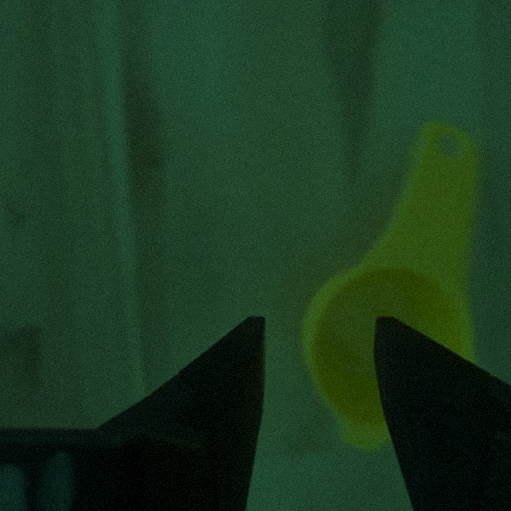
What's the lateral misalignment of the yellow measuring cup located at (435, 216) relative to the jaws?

I'd say 0.052 metres to the right.

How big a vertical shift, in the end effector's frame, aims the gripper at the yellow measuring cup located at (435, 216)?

Go 0.007 metres up.

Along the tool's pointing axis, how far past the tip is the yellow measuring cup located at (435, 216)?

0.090 metres along the approach axis.

